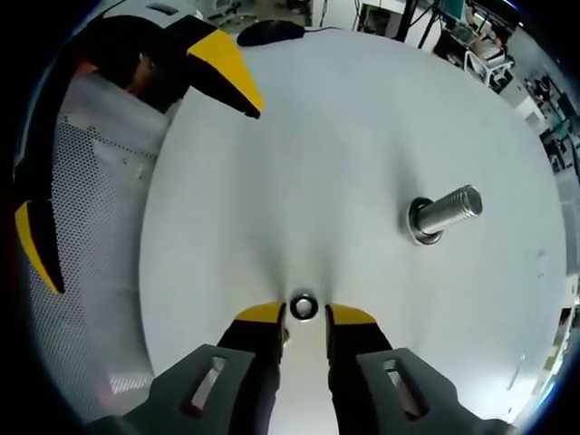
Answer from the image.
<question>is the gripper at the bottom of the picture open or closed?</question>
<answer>nearly closed, around a small ring</answer>
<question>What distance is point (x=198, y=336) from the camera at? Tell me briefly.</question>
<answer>The z-distance from the camera to point (x=198, y=336) is 4.5 inches.</answer>
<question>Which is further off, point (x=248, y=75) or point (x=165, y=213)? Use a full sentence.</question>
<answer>Of point (x=248, y=75) and point (x=165, y=213), the one farther from the camera is point (x=165, y=213).</answer>
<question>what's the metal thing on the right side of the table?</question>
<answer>a bolt standing up</answer>
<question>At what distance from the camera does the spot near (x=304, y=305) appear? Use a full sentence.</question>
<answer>The spot near (x=304, y=305) appears at a camera distance of 4.7 inches.</answer>
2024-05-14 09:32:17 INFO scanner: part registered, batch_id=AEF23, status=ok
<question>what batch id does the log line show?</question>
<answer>AEF23</answer>
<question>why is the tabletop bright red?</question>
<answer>it isn't red, it's white</answer>
